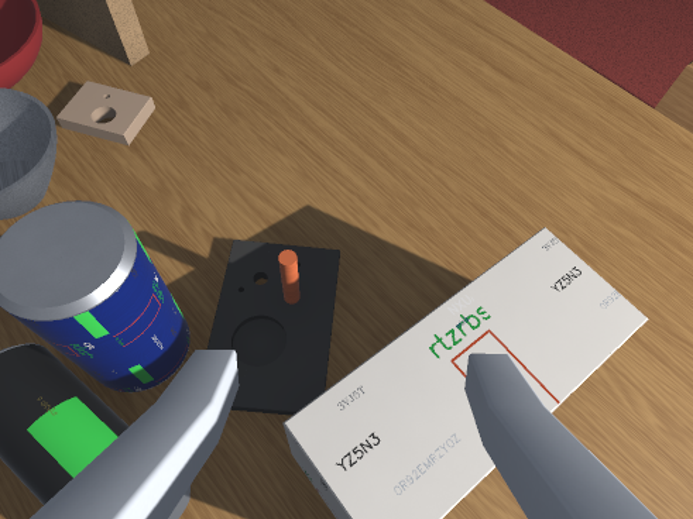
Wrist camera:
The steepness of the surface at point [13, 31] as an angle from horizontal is 38 deg.
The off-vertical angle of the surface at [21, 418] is 84 deg.
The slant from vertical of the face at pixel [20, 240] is 90 deg.
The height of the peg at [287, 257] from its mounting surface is 5.4 centimeters.
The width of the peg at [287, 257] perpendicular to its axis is 1.1 centimeters.
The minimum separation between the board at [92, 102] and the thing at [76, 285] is 15.4 centimeters.
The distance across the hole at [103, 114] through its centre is 2.0 centimeters.
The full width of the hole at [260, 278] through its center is 1.1 centimeters.
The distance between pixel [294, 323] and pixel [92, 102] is 27.5 centimeters.
